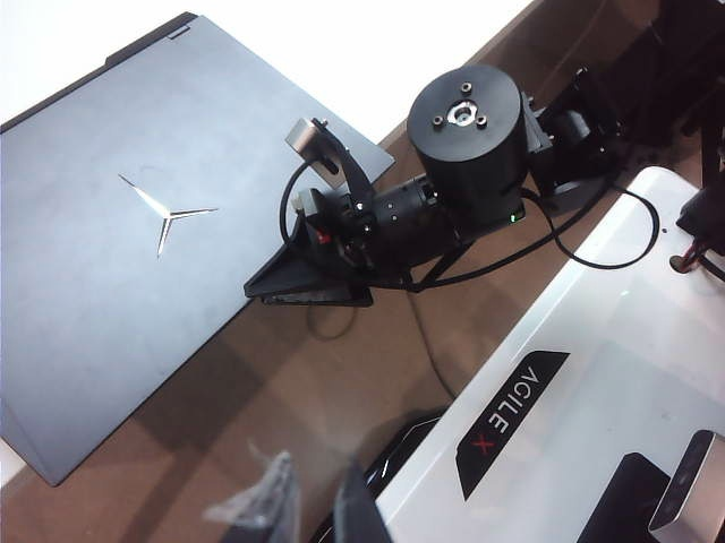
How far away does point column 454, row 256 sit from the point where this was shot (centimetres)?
Roughly 36.6 centimetres.
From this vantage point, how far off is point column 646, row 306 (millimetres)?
Roughly 463 millimetres.
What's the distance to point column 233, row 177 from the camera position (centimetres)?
Roughly 43.3 centimetres.
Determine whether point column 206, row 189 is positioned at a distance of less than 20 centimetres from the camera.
No.
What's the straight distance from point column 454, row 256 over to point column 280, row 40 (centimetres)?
Roughly 33.4 centimetres.
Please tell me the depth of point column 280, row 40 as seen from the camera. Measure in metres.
Roughly 0.545 metres.
